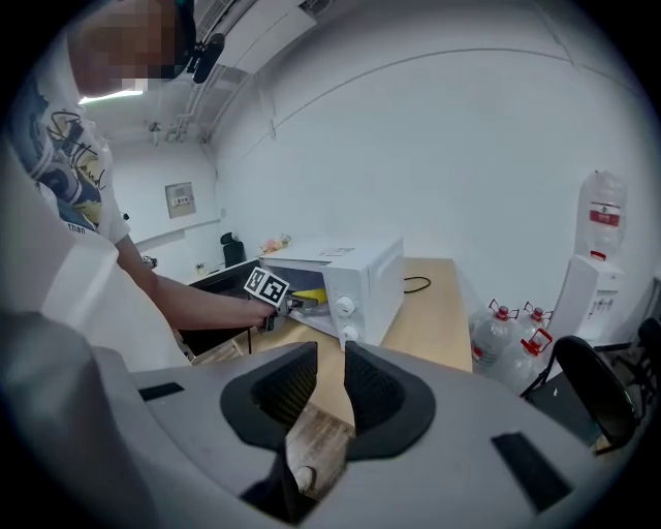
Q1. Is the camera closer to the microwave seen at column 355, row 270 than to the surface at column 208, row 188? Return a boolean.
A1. true

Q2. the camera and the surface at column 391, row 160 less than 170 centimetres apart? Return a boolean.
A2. true

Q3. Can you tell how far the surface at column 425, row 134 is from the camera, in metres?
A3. ~0.671 metres

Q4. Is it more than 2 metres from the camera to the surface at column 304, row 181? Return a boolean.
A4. false

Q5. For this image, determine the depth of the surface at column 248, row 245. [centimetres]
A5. ~214.4 centimetres

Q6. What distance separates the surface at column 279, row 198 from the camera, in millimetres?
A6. ~1485 millimetres

